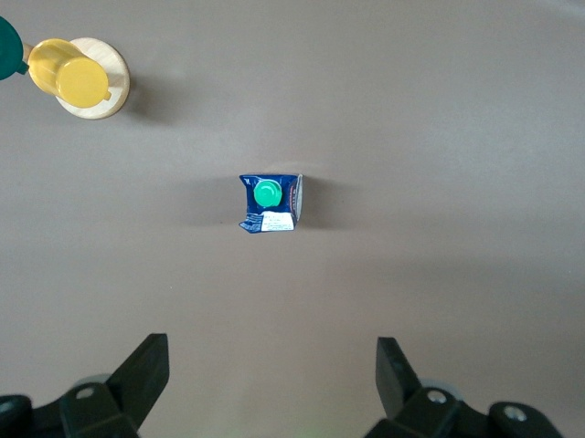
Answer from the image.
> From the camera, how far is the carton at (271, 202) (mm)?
~425 millimetres
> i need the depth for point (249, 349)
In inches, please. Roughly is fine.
~26 inches
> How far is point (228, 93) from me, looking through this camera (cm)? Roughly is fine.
~60 centimetres
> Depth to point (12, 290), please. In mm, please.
~665 millimetres
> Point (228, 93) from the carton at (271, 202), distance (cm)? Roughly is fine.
~28 centimetres
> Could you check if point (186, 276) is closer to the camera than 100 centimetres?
yes
